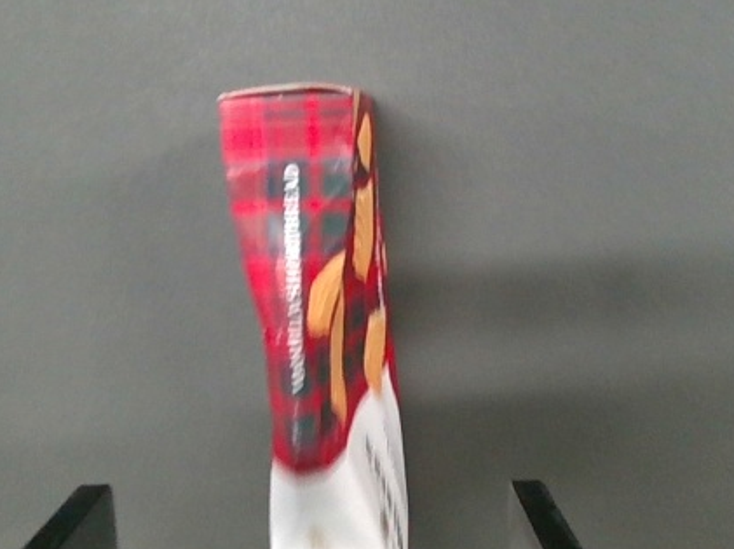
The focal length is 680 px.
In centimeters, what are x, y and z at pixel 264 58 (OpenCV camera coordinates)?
(-4.4, -9.4, 29.1)

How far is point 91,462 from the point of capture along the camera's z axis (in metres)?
0.329

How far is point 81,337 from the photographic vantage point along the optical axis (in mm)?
317

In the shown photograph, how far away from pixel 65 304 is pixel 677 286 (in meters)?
0.282

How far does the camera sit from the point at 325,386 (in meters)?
0.218

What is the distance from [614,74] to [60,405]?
0.297 meters

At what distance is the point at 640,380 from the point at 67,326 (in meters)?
0.270

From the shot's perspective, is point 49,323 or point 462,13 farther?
point 49,323

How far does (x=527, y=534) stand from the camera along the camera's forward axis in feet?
0.428

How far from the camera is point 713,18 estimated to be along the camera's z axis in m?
0.285

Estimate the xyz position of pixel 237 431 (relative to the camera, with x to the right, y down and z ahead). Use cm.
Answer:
(-6.2, 7.5, 32.5)

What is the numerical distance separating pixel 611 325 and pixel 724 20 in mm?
139

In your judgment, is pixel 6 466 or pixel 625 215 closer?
pixel 625 215

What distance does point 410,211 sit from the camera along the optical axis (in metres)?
0.302

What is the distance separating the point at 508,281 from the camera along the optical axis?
0.308 m

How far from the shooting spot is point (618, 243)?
0.998 ft

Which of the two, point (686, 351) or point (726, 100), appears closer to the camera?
point (726, 100)

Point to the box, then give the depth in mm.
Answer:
(319, 316), 209 mm
